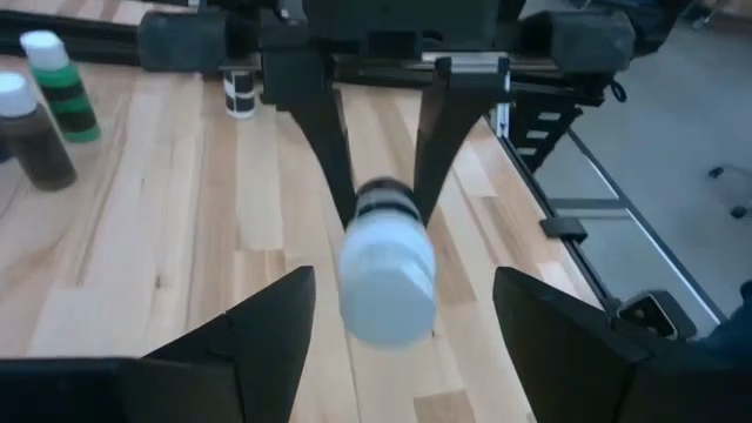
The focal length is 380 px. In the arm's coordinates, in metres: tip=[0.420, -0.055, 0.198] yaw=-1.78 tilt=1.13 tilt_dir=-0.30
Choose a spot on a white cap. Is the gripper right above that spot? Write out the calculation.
White cap: pixel (42, 46)
Going straight down, the gripper lands at: (413, 281)
Gap right in the image ≈ -0.284 m
Gap up in the image ≈ 0.263 m
Image right, in the arm's axes = (cos(yaw), sin(yaw)) = (cos(-1.78), sin(-1.78)) = (-0.208, -0.978)
Image up, in the arm's axes = (-sin(yaw), cos(yaw)) = (0.978, -0.208)
Move = gap right × image right + gap up × image up = -0.284 × (-0.208, -0.978) + 0.263 × (0.978, -0.208) = (0.316, 0.223) m
Target = tip + move = (0.420, -0.055) + (0.316, 0.223) = (0.736, 0.168) m
Length of the move = √(0.316² + 0.223²) = 0.387 m
Lined up (within 0.02 m)? 0.387 ≥ 0.02, so no
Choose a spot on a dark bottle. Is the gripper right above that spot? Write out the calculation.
Dark bottle: pixel (29, 136)
Going straight down, the gripper lands at: (413, 281)
Gap right in the image ≈ -0.270 m
Gap up in the image ≈ 0.191 m
Image right, in the arm's axes = (cos(yaw), sin(yaw)) = (cos(-1.78), sin(-1.78)) = (-0.208, -0.978)
Image up, in the arm's axes = (-sin(yaw), cos(yaw)) = (0.978, -0.208)
Move = gap right × image right + gap up × image up = -0.270 × (-0.208, -0.978) + 0.191 × (0.978, -0.208) = (0.243, 0.224) m
Target = tip + move = (0.420, -0.055) + (0.243, 0.224) = (0.663, 0.169) m
Length of the move = √(0.243² + 0.224²) = 0.330 m
Lined up (within 0.02 m)? 0.330 ≥ 0.02, so no
